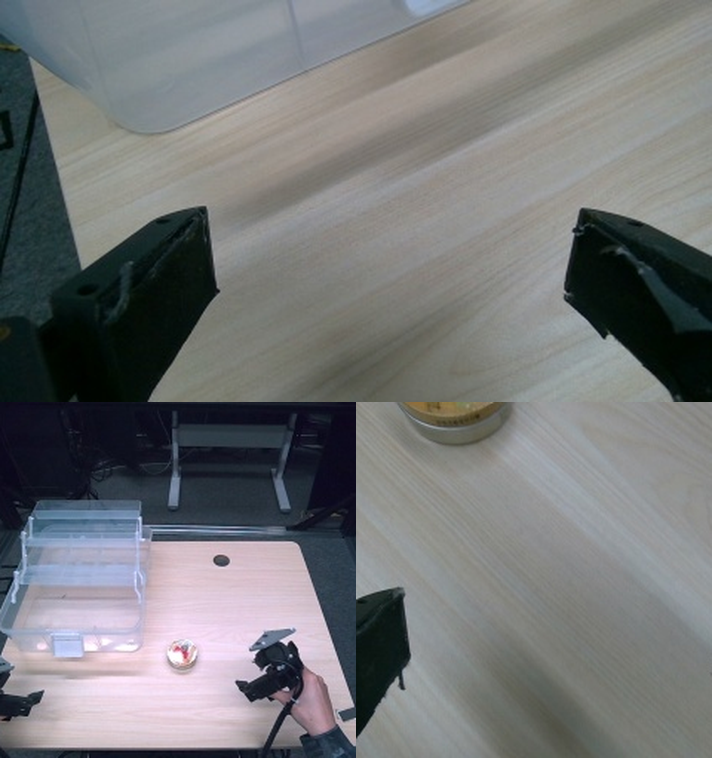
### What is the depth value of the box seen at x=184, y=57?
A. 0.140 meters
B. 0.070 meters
A. 0.140 meters

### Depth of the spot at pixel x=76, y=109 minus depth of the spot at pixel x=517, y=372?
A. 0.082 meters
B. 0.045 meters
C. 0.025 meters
B. 0.045 meters

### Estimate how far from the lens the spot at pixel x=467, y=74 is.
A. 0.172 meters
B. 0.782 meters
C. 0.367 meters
A. 0.172 meters

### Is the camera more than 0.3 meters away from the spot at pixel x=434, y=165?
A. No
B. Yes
A. No

